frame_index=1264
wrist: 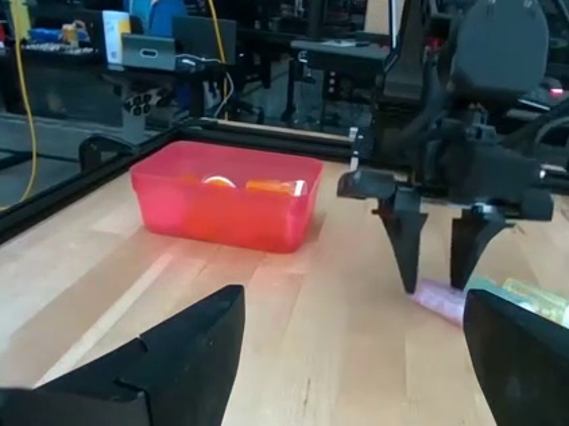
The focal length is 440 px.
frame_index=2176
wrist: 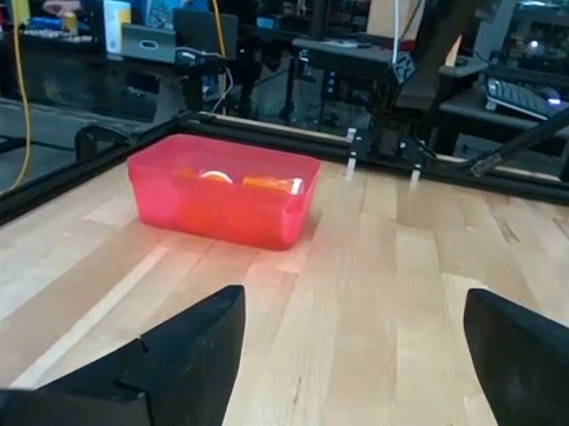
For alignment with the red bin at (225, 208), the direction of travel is left.
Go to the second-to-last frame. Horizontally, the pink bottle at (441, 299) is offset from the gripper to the right.
